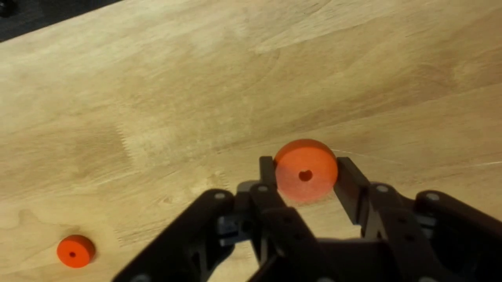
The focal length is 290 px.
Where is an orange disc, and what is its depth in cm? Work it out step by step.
Position in the image: (306, 159)
Edges: (303, 139), (309, 201)
Apparent size = √((309 − 303)² + (201 − 139)²) = 62 px
Actual size ≈ 3.7 cm
Depth = focal length × actual size ÷ apparent size = 290 × 3.7 ÷ 62 = 17.3 cm
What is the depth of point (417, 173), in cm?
26.7
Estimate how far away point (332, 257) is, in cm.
8.7
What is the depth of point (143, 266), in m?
0.082
